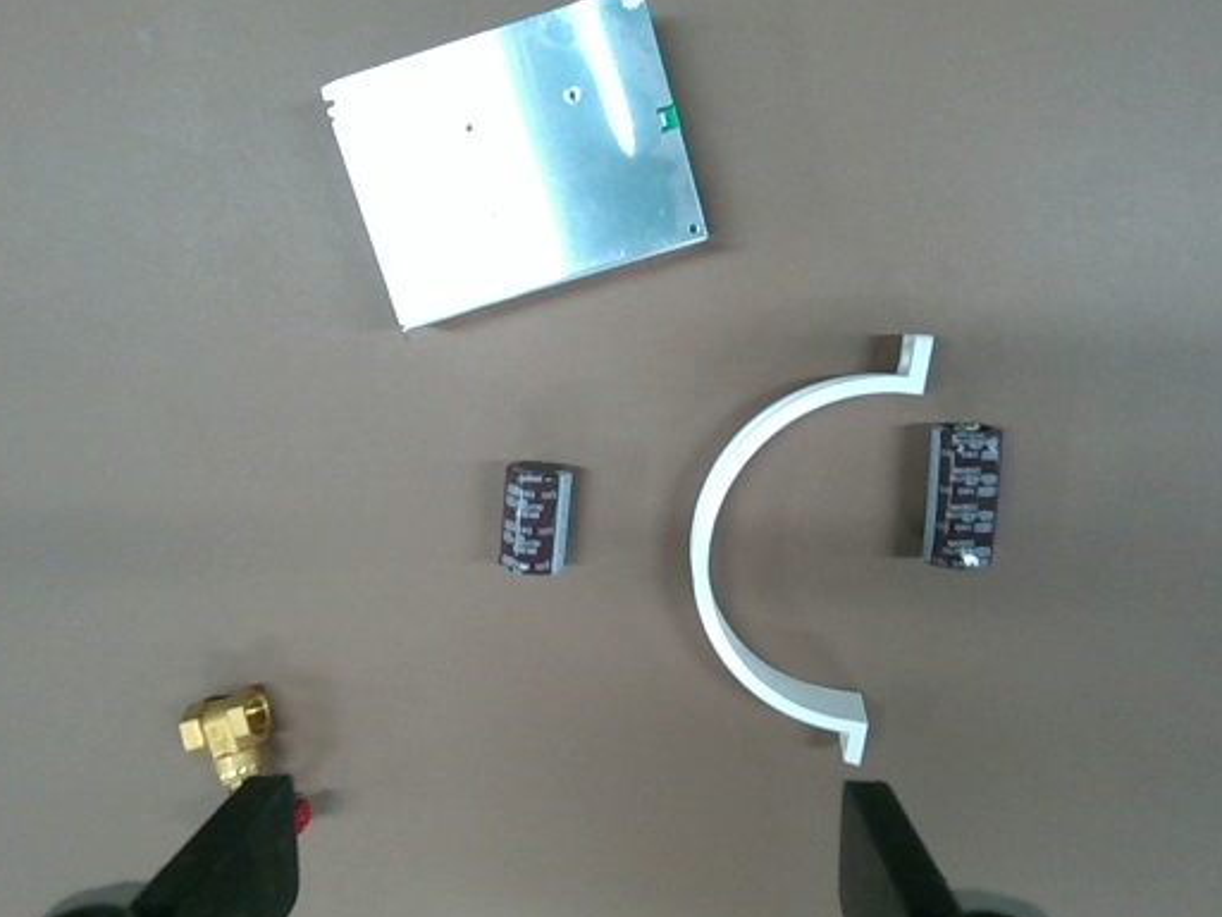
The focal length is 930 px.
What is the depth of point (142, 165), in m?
0.400
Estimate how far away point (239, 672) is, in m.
0.453
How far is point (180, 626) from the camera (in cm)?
44.8
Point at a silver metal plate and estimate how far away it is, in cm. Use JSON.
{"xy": [514, 154], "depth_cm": 36.0}
